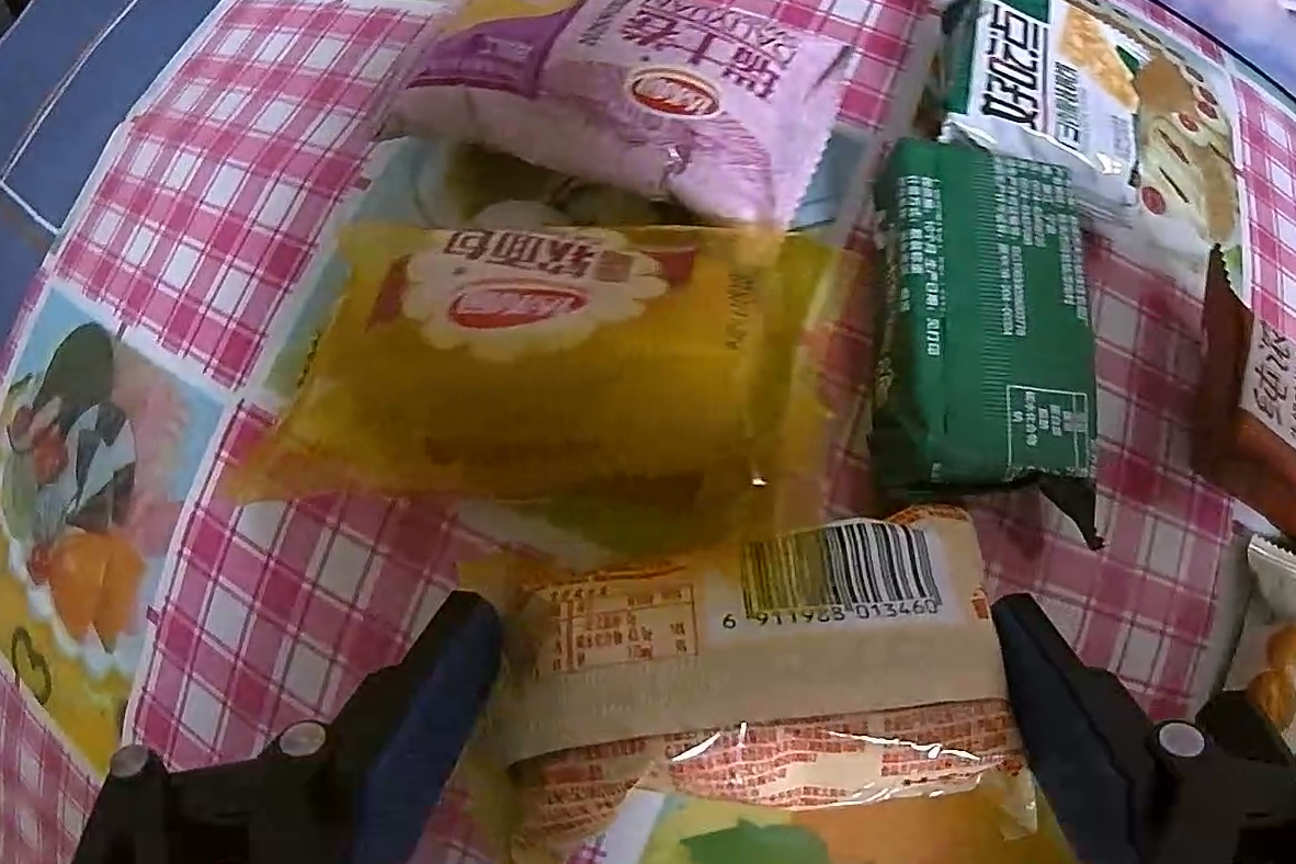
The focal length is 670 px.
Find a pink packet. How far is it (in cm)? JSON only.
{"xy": [657, 93], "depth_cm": 12.3}
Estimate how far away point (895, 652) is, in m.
0.091
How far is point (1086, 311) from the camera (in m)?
0.125
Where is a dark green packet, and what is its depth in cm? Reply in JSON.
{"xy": [986, 390], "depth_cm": 12.1}
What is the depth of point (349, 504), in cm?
13.1
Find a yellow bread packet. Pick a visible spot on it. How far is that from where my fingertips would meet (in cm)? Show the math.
Where the fingertips would meet: pixel (735, 594), depth ≈ 13.1 cm
Yellow bread packet: pixel (650, 361), depth ≈ 9.7 cm
Ahead = object depth - fingertip depth = 9.7 - 13.1 = -3.4 cm
Right of the fingertips ≈ -1.2 cm
Down from the fingertips ≈ -4.3 cm
Distance = sqrt(ahead^2 + right^2 + down^2) = sqrt((-3.4)^2 + (-1.2)^2 + (-4.3)^2) = 5.6 cm
